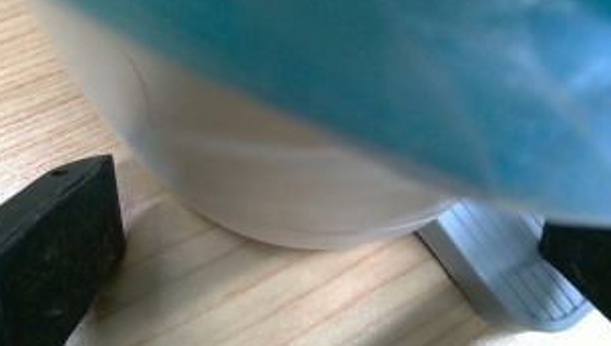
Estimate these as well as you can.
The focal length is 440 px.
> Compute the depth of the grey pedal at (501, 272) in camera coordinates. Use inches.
3.4 in.
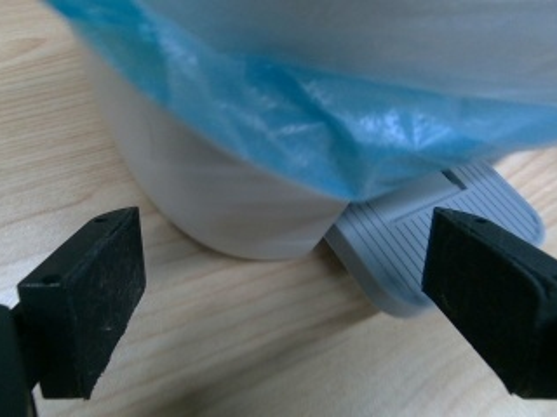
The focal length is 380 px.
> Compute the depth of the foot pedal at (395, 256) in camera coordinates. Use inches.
4.8 in.
